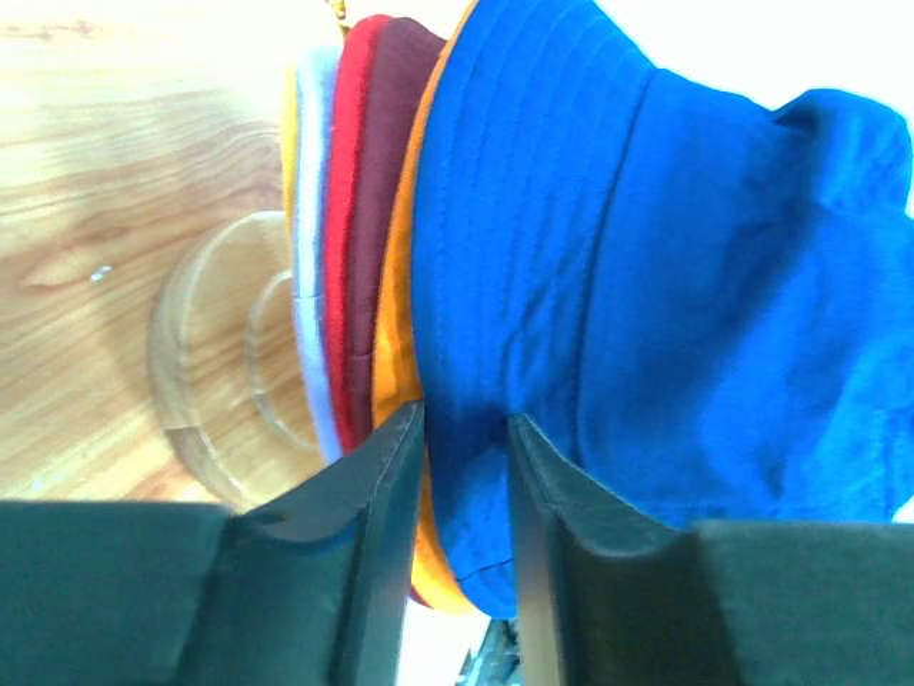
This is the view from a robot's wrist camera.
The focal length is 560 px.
Estimate the straight-line distance from the gripper tips to the navy hat at pixel (x=643, y=257).
A) 30.2 cm
B) 13.7 cm
C) 6.3 cm
C
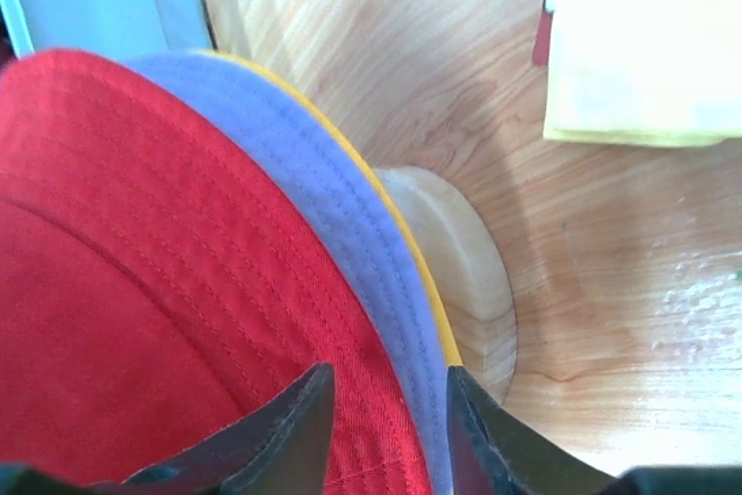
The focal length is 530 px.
Estimate the straight-line distance from the gripper tips to the yellow hat at pixel (x=428, y=280).
A) 18.5 cm
B) 7.0 cm
C) 4.3 cm
D) 11.4 cm
C
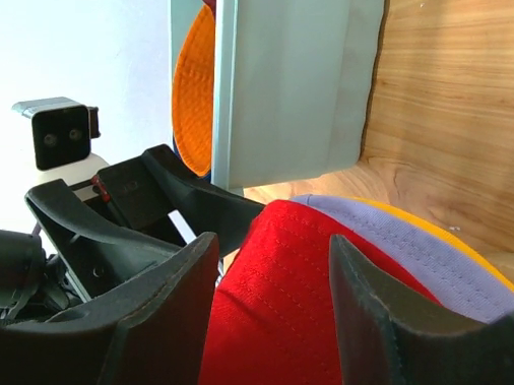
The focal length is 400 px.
Estimate the straight-line distance from the gripper tips to the orange hat at pixel (x=196, y=92).
A) 31.9 cm
B) 18.3 cm
A
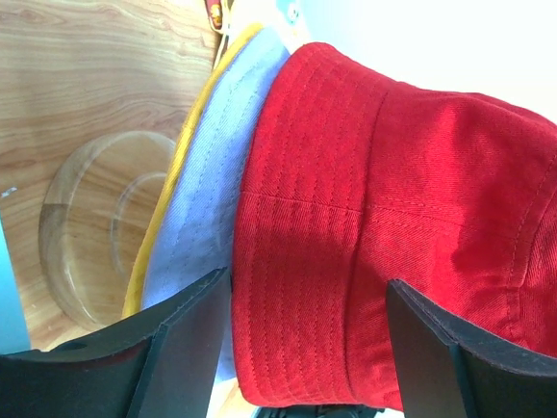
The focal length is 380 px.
Estimate the straight-line distance from the gripper tips to the stand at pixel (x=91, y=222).
A) 22.2 cm
B) 11.1 cm
C) 15.7 cm
D) 7.8 cm
C
